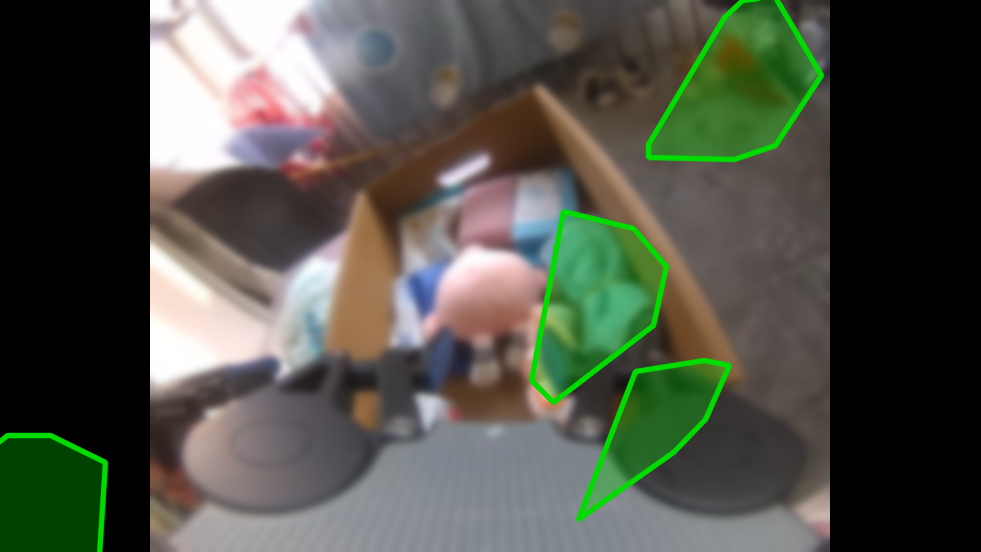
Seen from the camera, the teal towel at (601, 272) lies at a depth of 27.3 cm.
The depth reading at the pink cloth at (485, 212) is 41.2 cm.
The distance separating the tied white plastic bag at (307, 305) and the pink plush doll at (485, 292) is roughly 28.9 cm.
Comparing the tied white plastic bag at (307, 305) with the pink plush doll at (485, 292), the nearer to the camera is the pink plush doll.
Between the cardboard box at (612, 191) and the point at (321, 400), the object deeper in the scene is the cardboard box at (612, 191).
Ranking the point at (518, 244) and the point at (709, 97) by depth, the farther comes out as the point at (709, 97).
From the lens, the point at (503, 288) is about 28.2 cm away.
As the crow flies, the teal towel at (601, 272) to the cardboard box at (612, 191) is 7.7 cm.
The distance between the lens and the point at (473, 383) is 26.8 cm.
